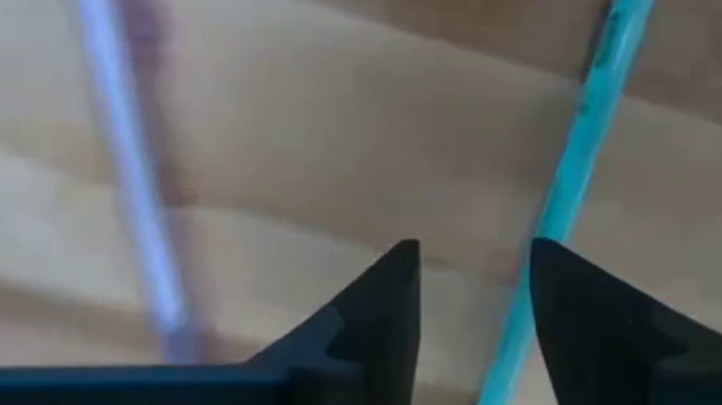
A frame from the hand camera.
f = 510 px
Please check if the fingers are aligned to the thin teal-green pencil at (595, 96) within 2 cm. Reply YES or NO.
NO.
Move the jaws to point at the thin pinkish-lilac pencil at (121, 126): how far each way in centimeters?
Left by 8.2 cm, then up by 2.5 cm.
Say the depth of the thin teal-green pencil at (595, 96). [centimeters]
About 11.0 cm.
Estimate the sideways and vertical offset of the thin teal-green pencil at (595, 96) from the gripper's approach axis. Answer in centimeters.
Right by 2.5 cm, then up by 3.3 cm.
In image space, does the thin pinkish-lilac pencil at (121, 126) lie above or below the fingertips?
Above.
